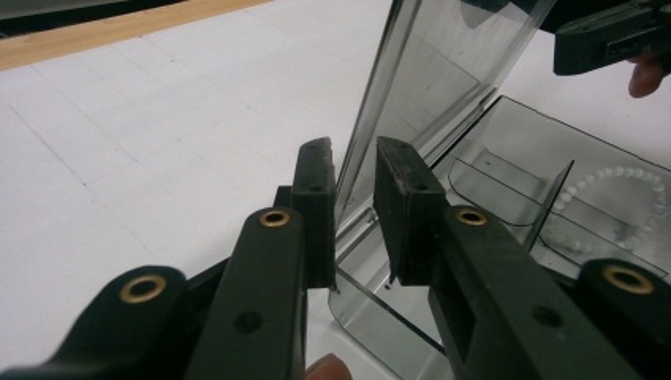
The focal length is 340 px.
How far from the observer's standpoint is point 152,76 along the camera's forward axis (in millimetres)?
281

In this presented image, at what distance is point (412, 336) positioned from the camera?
12.0cm

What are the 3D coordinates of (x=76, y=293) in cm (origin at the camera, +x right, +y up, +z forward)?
(-11.8, -4.7, 15.5)

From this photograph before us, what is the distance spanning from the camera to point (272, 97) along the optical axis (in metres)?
0.282

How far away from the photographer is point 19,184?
0.632ft

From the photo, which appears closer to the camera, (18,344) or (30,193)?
(18,344)

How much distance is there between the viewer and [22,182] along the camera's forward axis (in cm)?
19.4

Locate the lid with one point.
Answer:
(443, 72)

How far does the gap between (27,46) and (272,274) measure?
15.17 inches

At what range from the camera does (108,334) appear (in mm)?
50

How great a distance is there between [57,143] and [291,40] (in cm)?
22.8

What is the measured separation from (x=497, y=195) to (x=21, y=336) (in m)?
0.263

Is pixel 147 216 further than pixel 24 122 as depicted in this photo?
No

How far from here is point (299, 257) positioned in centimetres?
6.5

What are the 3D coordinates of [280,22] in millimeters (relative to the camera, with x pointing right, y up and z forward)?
(-61, 187, 382)

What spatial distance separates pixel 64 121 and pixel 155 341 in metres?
0.253

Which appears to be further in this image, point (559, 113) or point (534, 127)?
point (559, 113)

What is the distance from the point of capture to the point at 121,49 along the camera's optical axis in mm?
303
